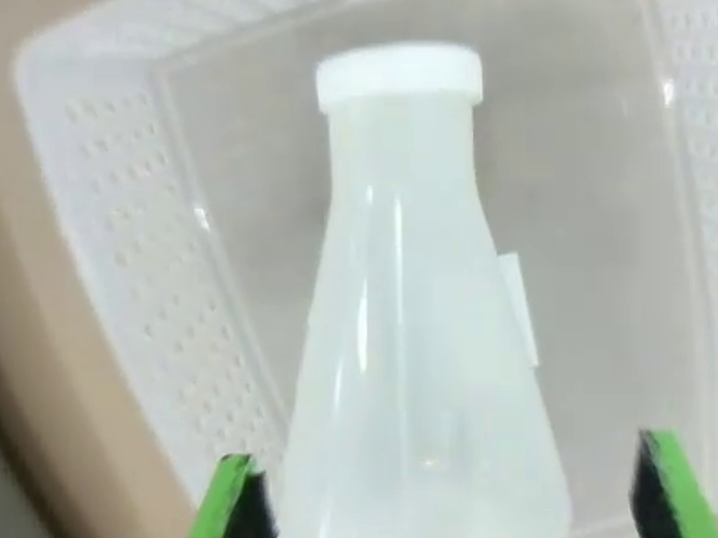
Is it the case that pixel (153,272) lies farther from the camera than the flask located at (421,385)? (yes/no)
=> yes
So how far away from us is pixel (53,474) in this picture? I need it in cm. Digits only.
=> 29.5
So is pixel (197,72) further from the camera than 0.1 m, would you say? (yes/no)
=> yes
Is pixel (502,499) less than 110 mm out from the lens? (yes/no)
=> no
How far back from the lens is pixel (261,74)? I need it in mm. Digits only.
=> 231
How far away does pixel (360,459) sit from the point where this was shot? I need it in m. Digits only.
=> 0.185
